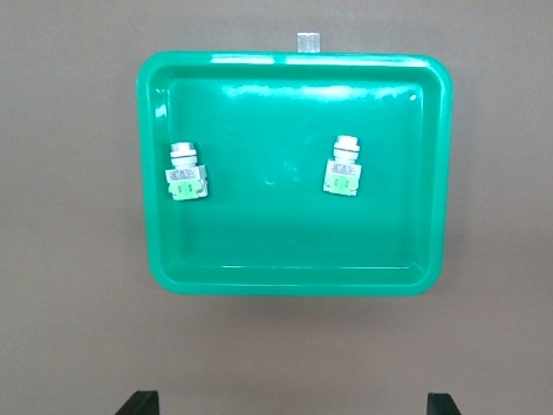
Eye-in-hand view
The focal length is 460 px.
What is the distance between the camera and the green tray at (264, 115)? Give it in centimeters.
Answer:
50.7cm
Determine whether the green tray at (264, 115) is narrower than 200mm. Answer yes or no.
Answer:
no
